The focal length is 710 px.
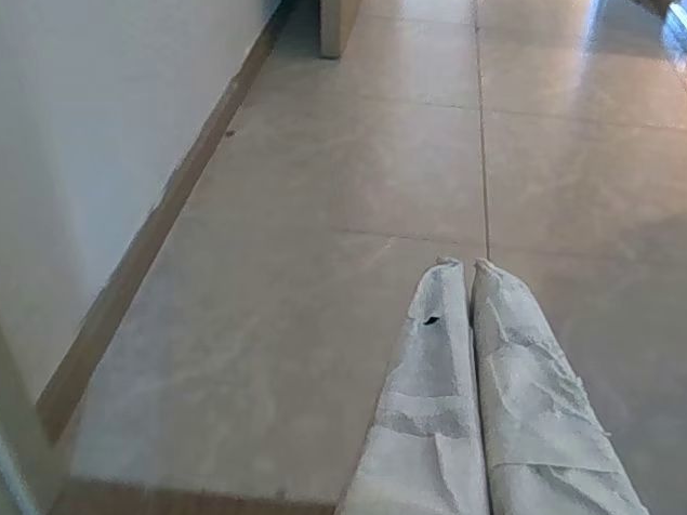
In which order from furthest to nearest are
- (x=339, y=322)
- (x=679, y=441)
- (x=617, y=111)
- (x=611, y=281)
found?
(x=617, y=111) > (x=611, y=281) > (x=339, y=322) > (x=679, y=441)

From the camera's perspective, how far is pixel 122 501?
897 millimetres

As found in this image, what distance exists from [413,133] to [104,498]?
1133 mm

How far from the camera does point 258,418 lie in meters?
1.012

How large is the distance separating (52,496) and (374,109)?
123.2cm

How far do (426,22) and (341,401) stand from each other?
5.471 ft

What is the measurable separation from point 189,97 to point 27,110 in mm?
603

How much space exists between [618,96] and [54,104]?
5.097ft

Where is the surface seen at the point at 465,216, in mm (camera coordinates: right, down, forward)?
(252, -81, 1444)

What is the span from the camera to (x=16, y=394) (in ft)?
2.582

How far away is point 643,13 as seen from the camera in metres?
2.539

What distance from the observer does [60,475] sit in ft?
2.962

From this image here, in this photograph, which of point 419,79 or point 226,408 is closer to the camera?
point 226,408

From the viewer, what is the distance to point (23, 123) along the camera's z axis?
0.864 meters

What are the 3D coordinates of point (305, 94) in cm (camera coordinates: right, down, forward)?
(-9.3, -41.4, 186.8)

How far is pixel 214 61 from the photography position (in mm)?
1600

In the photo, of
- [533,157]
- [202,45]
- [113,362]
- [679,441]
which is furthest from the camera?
[533,157]

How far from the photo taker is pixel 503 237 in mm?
1392

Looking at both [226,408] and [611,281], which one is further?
[611,281]

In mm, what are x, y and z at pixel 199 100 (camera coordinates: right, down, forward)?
(-294, -322, 1519)

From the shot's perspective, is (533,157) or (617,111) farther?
(617,111)

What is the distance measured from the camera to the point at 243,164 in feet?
5.160

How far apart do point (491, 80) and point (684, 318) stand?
3.322ft
